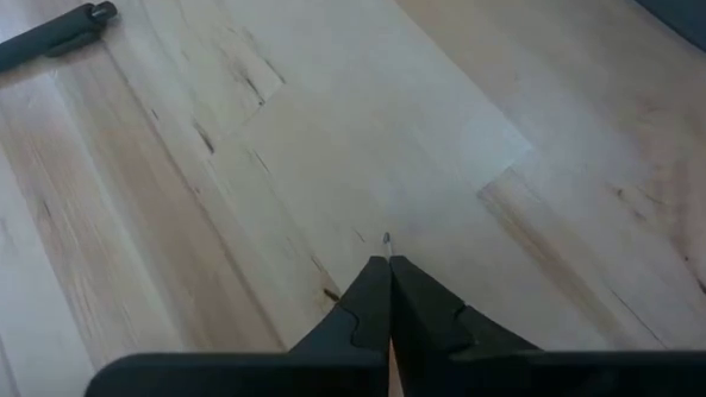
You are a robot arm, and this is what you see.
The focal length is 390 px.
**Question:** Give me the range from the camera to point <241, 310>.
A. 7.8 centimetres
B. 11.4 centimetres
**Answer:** B.

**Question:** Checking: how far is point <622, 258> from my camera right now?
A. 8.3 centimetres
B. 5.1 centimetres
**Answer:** A.

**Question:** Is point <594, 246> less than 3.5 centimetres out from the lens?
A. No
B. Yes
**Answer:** A.

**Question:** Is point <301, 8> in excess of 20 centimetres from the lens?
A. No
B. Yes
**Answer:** A.

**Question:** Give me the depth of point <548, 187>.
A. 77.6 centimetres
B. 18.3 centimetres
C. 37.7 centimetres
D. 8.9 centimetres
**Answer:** D.

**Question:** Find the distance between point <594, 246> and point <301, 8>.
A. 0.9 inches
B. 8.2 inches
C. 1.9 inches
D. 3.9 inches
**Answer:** D.

